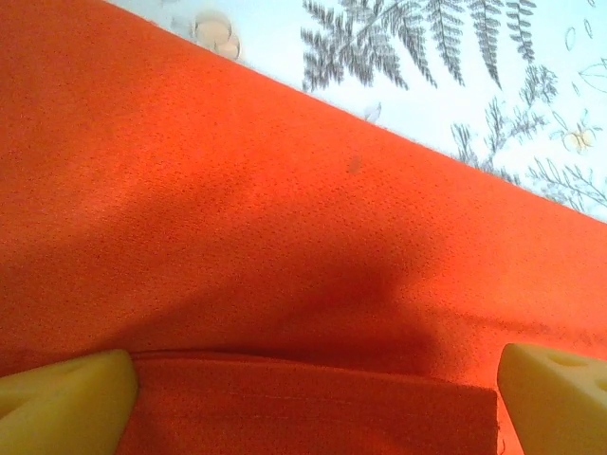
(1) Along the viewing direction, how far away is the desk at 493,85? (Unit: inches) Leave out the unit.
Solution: 6
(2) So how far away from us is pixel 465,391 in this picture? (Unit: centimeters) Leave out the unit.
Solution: 9
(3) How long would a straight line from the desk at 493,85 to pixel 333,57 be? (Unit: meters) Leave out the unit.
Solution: 0.07
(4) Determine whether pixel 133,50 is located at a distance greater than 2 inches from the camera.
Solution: Yes.
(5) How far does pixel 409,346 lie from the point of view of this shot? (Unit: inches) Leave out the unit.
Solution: 5
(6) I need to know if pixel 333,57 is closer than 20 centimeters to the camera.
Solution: Yes.
